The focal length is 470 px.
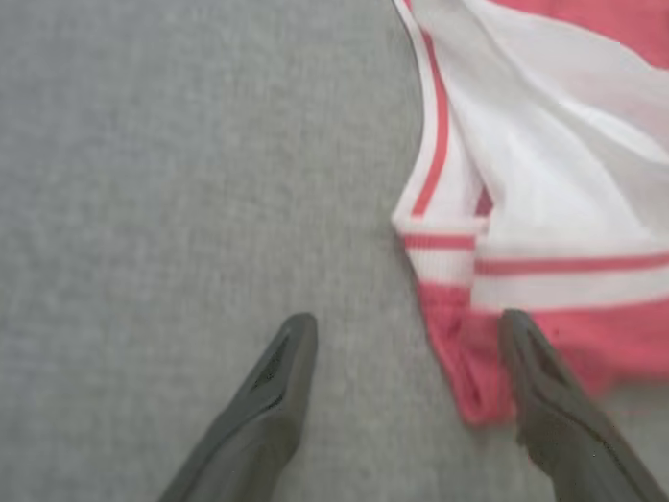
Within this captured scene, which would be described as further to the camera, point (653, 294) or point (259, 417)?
point (653, 294)

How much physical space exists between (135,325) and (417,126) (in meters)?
0.097

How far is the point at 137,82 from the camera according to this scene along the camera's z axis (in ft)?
0.403

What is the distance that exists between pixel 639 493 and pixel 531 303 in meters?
0.057

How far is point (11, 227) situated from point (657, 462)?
159mm

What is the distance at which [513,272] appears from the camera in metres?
0.111

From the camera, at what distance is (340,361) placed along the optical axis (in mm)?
100

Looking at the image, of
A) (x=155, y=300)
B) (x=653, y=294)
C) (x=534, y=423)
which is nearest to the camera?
(x=534, y=423)

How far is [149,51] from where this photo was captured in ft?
0.424

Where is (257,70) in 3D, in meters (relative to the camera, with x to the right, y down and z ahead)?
(-0.021, -0.050, 0.137)

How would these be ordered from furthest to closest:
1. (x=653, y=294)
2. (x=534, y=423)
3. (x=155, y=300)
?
(x=653, y=294) → (x=155, y=300) → (x=534, y=423)

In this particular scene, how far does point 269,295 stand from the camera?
0.104 metres

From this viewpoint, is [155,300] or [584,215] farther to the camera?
[584,215]

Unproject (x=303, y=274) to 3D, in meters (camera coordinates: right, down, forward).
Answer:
(-0.007, 0.005, 0.108)

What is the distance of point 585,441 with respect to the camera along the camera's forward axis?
0.212ft

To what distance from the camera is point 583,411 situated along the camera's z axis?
0.070 metres

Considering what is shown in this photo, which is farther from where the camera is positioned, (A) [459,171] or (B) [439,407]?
(A) [459,171]

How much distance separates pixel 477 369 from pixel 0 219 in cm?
10.1

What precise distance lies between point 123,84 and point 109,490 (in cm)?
9.0

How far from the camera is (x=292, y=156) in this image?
0.408 feet

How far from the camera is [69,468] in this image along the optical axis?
8.0 cm

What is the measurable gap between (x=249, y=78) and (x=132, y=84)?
0.094ft

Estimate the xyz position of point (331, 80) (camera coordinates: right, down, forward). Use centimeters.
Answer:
(0.0, -5.1, 14.5)
